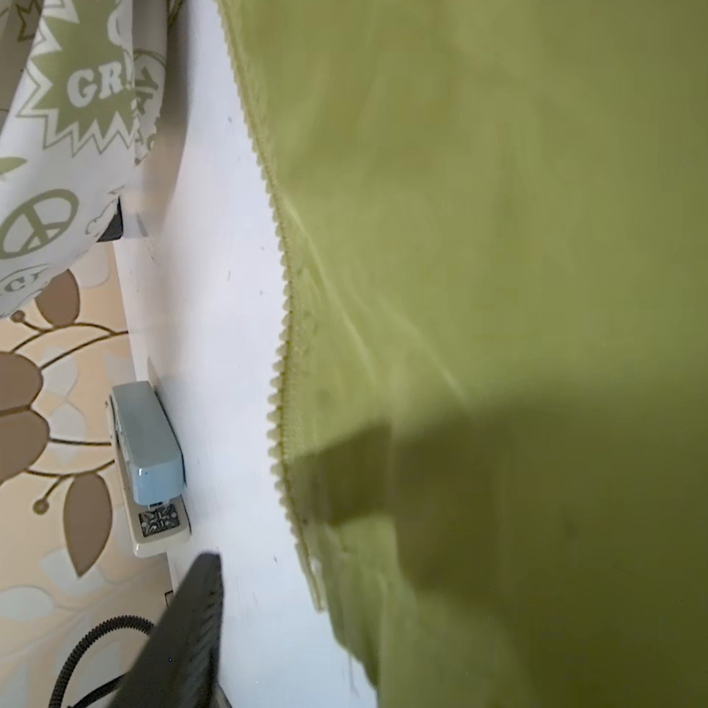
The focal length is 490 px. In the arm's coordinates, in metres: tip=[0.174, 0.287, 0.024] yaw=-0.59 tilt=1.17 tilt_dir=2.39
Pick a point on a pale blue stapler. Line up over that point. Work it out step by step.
Pale blue stapler: pixel (151, 467)
Going straight down, the gripper lands at: (357, 550)
Offset right in the picture ≈ -0.228 m
Offset up in the picture ≈ -0.131 m (measured parallel to the ground, though from here the point appears above the landing spot)
Picture right, in the arm's axes = (cos(yaw), sin(yaw)) = (cos(-0.59), sin(-0.59)) = (0.831, -0.556)
Picture up, in the arm's axes = (-sin(yaw), cos(yaw)) = (0.556, 0.831)
Move = offset right * picture right + offset up * picture up = -0.228 * (0.831, -0.556) + (-0.131) * (0.556, 0.831) = (-0.262, 0.018) m
New position = tip + move = (0.174, 0.287) + (-0.262, 0.018) = (-0.088, 0.305) m
Length of the move = sqrt((-0.262)^2 + 0.018^2) = 0.263 m
Lined up before the move (within 0.02 m)? 0.263 >= 0.02, so no
